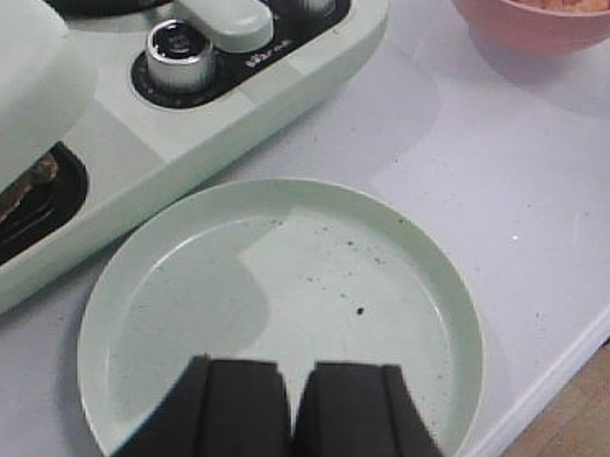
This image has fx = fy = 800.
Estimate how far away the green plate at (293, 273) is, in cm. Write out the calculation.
Actual size ≈ 18.2 cm
Edges: (85, 314), (477, 320)
Size in the image = √((477 − 85)² + (320 − 314)²) = 392 px
Distance from the camera = focal length × actual size / size in the image = 800 × 18.2 / 392 = 37.1 cm
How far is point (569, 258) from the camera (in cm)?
42.2
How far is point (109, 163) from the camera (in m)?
0.37
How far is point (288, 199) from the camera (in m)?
0.42
